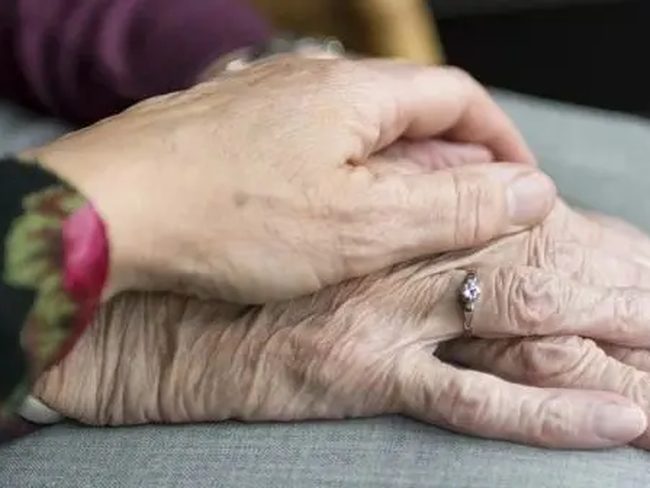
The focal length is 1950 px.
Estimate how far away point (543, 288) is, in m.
0.578
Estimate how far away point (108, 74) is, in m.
0.707
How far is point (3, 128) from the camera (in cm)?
70.8
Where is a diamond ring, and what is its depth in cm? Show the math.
Location: (469, 298)
Edge pixels: (467, 336), (472, 272)
Size in pixels = sqrt((472 - 467)^2 + (336 - 272)^2) = 64 px
True size ≈ 1.9 cm
Distance from the camera = focal length * true size / size in pixels = 1950 * 1.9 / 64 = 57.9 cm
